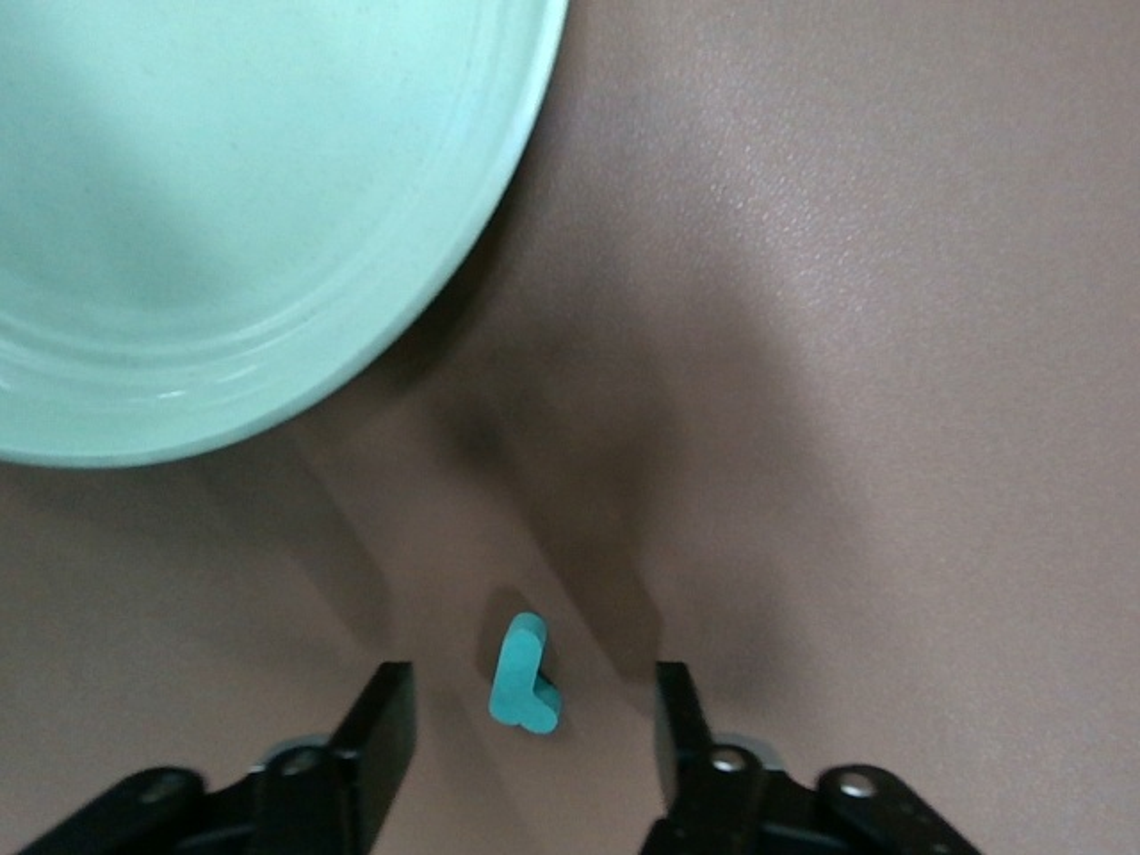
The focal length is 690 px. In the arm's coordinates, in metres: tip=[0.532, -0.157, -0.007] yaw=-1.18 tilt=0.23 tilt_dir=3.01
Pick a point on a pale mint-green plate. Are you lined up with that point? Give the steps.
Pale mint-green plate: pixel (232, 214)
Going straight down, the gripper lands at: (532, 696)
Gap right in the image ≈ -0.059 m
Gap up in the image ≈ 0.111 m
Image right, in the arm's axes = (cos(yaw), sin(yaw)) = (cos(-1.18), sin(-1.18)) = (0.381, -0.925)
Image up, in the arm's axes = (-sin(yaw), cos(yaw)) = (0.925, 0.381)
Move = gap right * image right + gap up * image up = -0.059 * (0.381, -0.925) + 0.111 * (0.925, 0.381) = (0.080, 0.097) m
Target = tip + move = (0.532, -0.157) + (0.080, 0.097) = (0.612, -0.060) m
Length of the move = sqrt(0.080^2 + 0.097^2) = 0.126 m
Lined up (within 0.02 m)? 0.126 >= 0.02, so no
